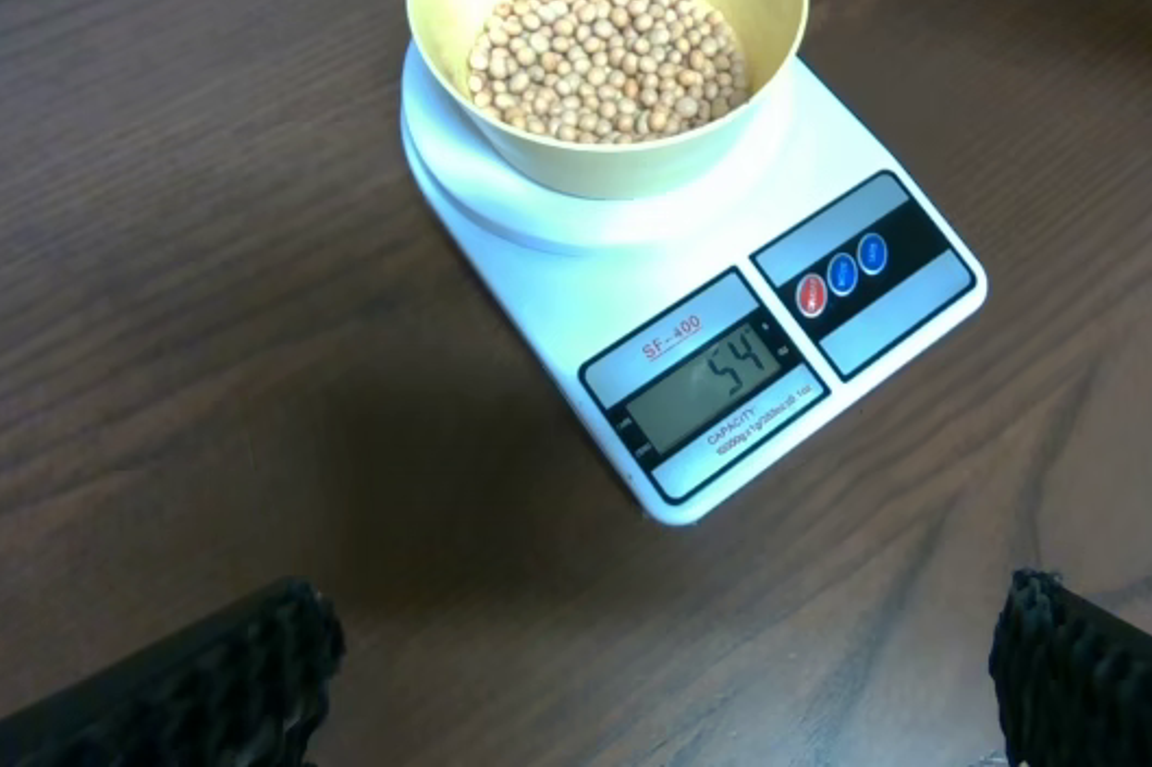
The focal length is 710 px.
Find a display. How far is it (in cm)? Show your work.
Location: (717, 378)
Edge pixels: (642, 428), (765, 346)
Span in the image = sqrt((765 - 642)**2 + (428 - 346)**2) = 148 px
Real span ~ 5.1 cm
Depth = focal length * real span / span in the image = 710 * 5.1 / 148 = 24.5 cm
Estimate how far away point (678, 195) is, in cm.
24.2
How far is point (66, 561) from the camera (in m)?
0.23
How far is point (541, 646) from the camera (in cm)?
22.3
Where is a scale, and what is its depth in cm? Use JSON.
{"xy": [721, 306], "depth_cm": 24.4}
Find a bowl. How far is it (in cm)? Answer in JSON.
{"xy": [606, 171], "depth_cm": 21.3}
